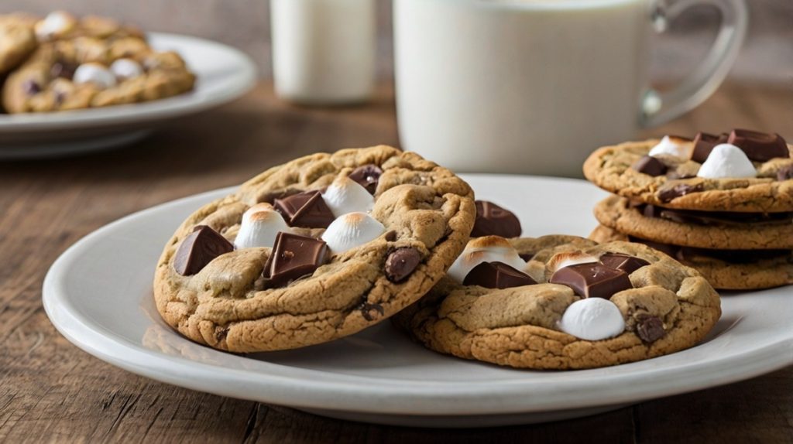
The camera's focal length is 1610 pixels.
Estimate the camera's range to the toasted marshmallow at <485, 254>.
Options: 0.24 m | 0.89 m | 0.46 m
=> 0.46 m
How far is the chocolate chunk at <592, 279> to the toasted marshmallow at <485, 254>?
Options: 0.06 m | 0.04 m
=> 0.04 m
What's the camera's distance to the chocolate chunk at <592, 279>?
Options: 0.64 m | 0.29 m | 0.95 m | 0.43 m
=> 0.43 m
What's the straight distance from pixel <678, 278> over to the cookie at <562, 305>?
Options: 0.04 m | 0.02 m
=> 0.04 m
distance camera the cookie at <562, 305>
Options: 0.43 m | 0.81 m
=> 0.43 m
